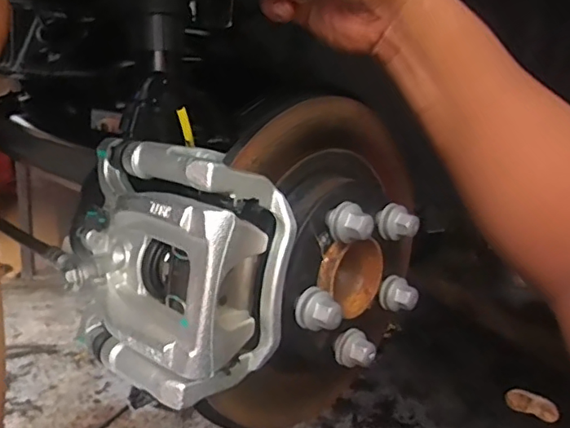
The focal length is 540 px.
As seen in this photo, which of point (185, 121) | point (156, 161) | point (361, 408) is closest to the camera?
point (156, 161)

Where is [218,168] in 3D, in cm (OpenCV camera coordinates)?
(-3.8, -2.6, 30.8)

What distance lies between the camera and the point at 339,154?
16.70 inches

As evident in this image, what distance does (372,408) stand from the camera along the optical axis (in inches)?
109.48

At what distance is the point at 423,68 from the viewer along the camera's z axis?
358 millimetres

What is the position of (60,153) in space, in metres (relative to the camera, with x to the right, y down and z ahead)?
(-0.482, -0.130, 1.160)

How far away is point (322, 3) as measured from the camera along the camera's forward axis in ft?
1.194

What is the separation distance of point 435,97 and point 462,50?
34 mm

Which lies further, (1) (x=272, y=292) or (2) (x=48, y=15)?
(2) (x=48, y=15)

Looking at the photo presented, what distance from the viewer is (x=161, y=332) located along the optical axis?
12.69 inches

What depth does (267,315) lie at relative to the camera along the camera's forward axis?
1.142 ft

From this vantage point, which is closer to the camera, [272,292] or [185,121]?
[272,292]

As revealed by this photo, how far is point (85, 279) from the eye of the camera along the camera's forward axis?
359mm

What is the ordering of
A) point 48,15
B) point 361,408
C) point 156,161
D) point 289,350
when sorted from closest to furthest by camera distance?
point 156,161
point 289,350
point 48,15
point 361,408

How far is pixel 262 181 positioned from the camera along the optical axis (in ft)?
1.103

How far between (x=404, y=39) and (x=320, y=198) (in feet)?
0.396

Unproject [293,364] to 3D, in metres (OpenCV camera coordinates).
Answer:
(0.006, 0.112, 0.402)

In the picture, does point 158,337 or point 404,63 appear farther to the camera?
point 404,63

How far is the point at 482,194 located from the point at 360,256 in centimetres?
11.0

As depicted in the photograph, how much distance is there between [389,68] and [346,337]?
0.199m

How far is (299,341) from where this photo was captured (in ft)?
1.306

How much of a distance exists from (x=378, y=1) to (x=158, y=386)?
273mm

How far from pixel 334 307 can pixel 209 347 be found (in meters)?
0.093
